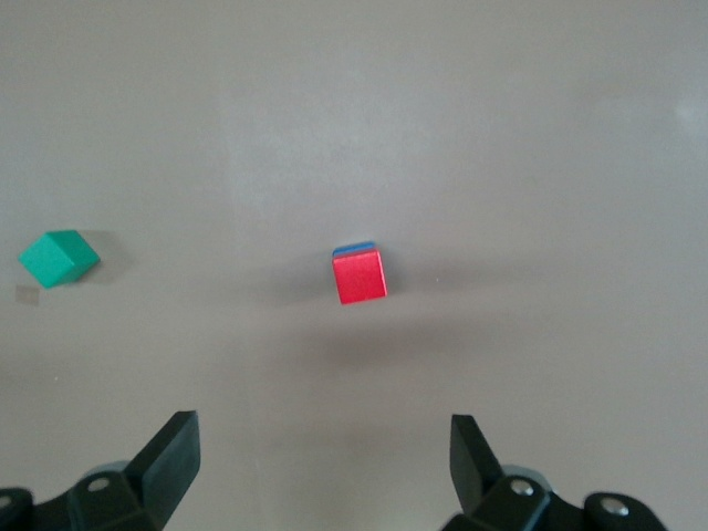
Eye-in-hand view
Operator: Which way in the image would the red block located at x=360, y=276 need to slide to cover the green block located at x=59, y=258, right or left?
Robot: left
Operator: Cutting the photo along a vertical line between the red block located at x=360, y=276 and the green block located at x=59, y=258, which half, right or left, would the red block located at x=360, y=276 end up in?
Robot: right
